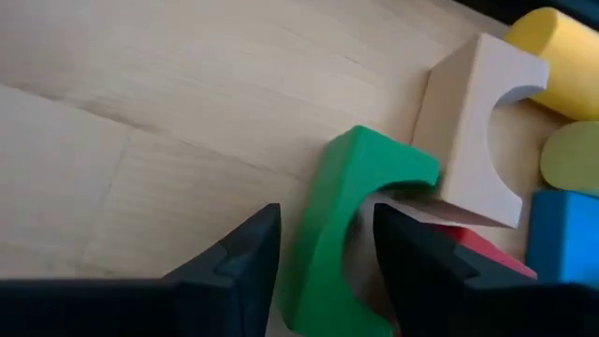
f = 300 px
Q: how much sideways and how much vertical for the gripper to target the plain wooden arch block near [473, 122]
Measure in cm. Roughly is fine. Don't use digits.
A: Five centimetres right and three centimetres up
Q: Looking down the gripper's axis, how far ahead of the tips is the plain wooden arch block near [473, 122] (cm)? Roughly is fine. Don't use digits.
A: One centimetre
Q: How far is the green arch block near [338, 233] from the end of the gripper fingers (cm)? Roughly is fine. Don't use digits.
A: Two centimetres
